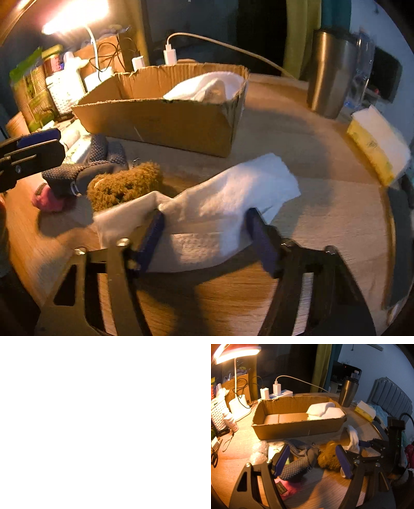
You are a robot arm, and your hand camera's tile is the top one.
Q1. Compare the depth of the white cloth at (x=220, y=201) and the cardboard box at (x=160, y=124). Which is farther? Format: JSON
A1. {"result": "cardboard box"}

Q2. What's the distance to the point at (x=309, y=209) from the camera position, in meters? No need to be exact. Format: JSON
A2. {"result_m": 0.12}

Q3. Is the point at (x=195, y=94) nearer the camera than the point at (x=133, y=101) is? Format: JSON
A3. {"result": false}

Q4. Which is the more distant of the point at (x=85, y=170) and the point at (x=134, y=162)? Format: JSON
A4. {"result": "point at (x=134, y=162)"}

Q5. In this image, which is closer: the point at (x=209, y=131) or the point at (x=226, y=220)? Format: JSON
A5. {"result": "point at (x=226, y=220)"}

